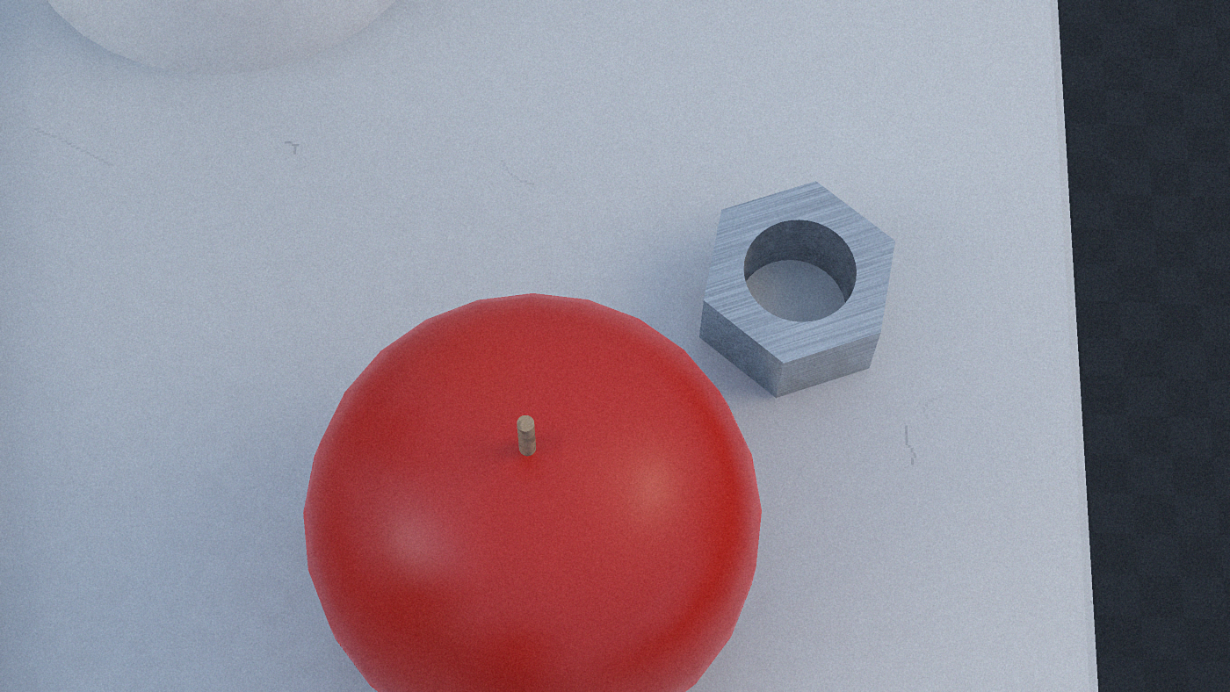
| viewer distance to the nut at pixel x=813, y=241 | 38.3 centimeters. |
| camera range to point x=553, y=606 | 30.0 centimeters. |
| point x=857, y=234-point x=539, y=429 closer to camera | Point x=539, y=429. |
